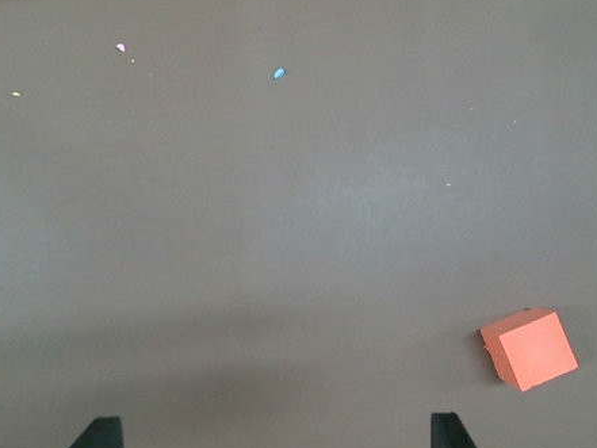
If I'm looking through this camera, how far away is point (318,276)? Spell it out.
Fifty-seven centimetres.
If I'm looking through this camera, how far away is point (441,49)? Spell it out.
Fifty-seven centimetres.
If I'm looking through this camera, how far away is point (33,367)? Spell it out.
Fifty-seven centimetres.
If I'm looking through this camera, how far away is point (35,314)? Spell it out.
Fifty-seven centimetres.
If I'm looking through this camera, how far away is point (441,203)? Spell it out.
Fifty-seven centimetres.
